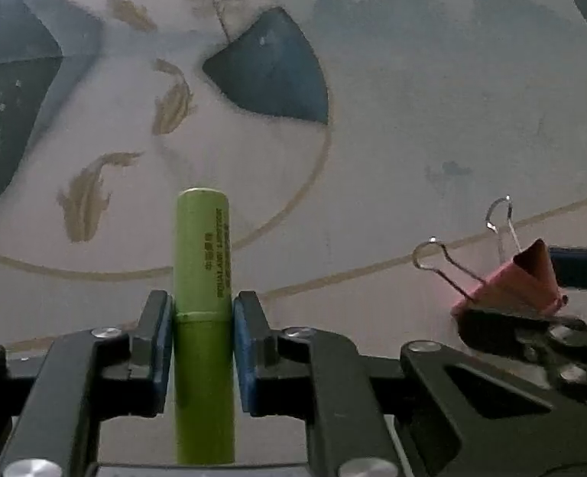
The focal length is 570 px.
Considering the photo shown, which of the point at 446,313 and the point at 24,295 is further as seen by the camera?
the point at 446,313

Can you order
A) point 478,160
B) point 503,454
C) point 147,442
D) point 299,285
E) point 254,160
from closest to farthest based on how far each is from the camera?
point 503,454
point 147,442
point 299,285
point 254,160
point 478,160

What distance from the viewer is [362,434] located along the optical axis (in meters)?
0.076

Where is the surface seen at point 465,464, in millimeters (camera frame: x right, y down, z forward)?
(22, 28, 65)

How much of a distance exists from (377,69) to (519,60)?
0.144 meters

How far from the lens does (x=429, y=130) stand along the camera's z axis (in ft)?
1.069

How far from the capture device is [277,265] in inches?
9.79

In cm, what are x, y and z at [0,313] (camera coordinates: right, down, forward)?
(-11.0, 3.1, 19.7)

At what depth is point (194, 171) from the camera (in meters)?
0.258

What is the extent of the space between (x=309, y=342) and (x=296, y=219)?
0.491 feet

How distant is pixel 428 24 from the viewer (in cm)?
38.4

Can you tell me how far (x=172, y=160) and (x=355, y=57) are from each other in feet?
0.470

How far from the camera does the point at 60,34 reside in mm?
272

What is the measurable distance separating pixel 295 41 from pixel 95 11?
11.8 centimetres

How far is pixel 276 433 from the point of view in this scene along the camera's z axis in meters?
0.213

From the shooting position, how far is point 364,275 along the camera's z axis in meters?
0.261

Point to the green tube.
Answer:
(204,271)
